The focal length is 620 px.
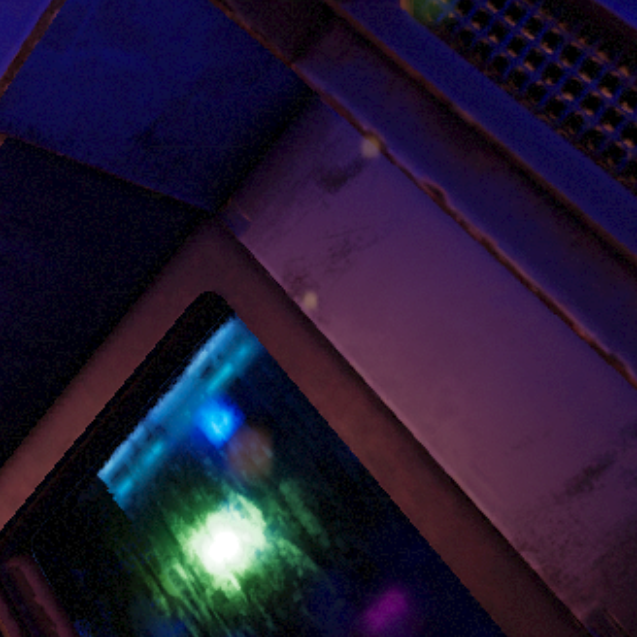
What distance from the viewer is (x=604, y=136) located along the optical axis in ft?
2.16

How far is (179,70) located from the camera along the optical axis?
114 centimetres

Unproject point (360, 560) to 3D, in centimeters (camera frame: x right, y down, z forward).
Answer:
(11, 61, 170)

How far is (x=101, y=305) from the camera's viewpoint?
5.54 ft

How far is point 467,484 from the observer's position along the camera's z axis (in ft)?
4.16

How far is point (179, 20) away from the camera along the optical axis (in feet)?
3.49

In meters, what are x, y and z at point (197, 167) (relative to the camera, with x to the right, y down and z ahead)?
(-0.27, -0.34, 1.34)

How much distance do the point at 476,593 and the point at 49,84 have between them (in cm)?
131

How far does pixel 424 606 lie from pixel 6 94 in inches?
57.7

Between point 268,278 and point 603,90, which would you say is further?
point 268,278

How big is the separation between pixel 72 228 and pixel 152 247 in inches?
8.9

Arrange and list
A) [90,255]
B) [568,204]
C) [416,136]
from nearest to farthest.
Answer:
[568,204] < [416,136] < [90,255]

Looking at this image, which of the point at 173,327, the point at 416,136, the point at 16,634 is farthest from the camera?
the point at 16,634

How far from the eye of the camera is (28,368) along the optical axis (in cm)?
172

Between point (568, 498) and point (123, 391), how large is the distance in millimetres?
1194

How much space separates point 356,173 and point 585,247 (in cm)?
76

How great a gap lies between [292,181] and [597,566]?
0.97 m

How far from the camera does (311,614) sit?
1.76 metres

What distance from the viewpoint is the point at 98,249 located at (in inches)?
60.4

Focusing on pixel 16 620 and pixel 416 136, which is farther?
pixel 16 620

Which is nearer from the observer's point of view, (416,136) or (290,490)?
(416,136)

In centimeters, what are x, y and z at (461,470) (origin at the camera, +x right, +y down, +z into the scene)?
(28, 29, 127)

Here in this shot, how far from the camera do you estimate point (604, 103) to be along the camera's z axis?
0.66 meters
